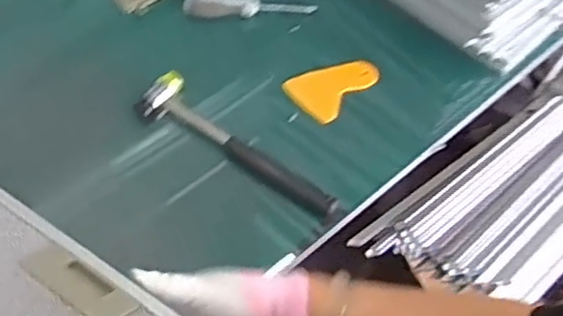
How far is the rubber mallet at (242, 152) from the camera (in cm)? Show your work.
Opposite edges: (141, 94), (344, 212)
Real size ≈ 25.2 cm
Size in the image = √((344 - 141)² + (212 - 94)²) = 235 px
Focal length ≈ 640 px
Depth = focal length · real size / size in the image = 640 · 25.2 / 235 = 68.6 cm
